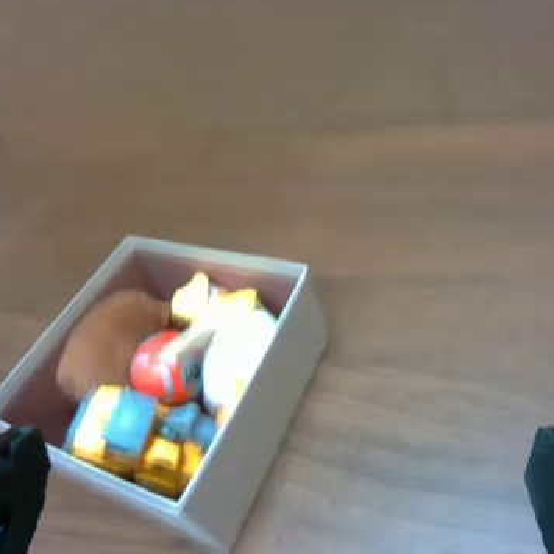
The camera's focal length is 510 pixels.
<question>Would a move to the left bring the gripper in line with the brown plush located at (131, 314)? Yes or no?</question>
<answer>Yes</answer>
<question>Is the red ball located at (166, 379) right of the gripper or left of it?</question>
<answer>Left</answer>
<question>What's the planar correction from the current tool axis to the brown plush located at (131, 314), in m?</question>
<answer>Left by 0.127 m, then down by 0.138 m</answer>
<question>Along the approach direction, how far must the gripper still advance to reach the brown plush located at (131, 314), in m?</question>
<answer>0.298 m</answer>
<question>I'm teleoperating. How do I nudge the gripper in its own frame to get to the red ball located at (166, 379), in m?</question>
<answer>Left by 0.089 m, then down by 0.163 m, then forward by 0.242 m</answer>
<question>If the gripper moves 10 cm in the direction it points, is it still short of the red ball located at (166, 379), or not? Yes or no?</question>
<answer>Yes</answer>
